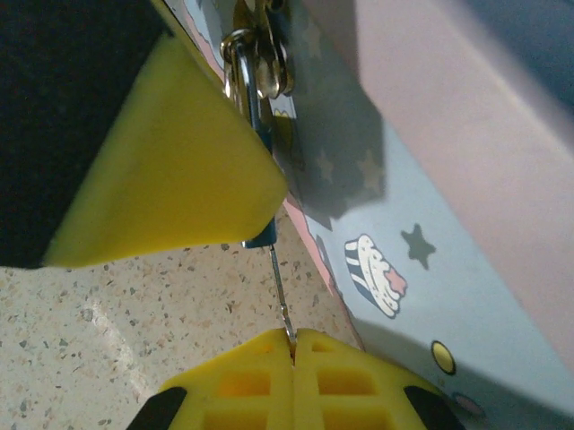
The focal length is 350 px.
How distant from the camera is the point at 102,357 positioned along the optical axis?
0.443 feet

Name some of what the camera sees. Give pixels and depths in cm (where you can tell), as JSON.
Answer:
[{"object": "padlock", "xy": [263, 236], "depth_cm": 7.3}, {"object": "thin grey key", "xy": [280, 284]}]

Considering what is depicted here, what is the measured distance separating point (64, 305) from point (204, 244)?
0.391ft

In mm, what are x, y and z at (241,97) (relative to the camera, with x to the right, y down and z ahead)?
(-9, -24, 69)

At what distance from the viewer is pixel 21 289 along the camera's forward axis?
0.149 metres

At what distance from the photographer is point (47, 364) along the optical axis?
13.7 centimetres

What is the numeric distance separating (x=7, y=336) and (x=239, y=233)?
5.46 inches

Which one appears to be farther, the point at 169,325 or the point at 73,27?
the point at 169,325

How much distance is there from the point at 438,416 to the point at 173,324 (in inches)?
4.17

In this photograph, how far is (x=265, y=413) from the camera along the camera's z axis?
0.188 ft

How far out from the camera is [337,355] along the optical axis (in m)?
0.076

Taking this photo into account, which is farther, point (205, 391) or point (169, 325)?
point (169, 325)

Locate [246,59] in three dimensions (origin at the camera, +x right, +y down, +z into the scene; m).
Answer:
(-0.008, -0.031, 0.068)

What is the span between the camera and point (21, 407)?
0.133 metres

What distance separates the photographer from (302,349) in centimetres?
7.8

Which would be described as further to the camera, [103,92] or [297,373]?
[297,373]

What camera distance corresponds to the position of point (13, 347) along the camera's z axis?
141 mm
